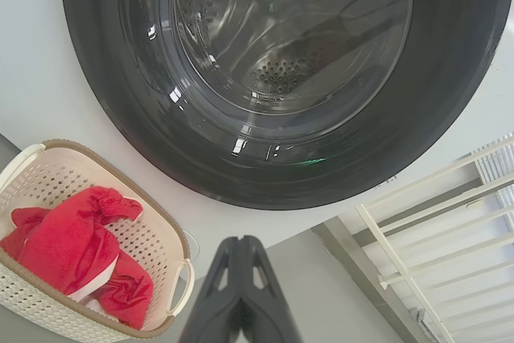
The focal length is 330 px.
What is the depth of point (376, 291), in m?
1.92
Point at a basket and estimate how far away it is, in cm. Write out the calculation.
Position in the image: (55, 168)
Edge pixels: (33, 322), (133, 182)
Size in the image = sqrt((133 - 33)**2 + (322 - 182)**2) = 172 px
True size ~ 25.9 cm
Distance from the camera = focal length * true size / size in the image = 330 * 25.9 / 172 = 49.7 cm
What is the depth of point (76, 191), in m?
0.57
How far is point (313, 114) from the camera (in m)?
0.49
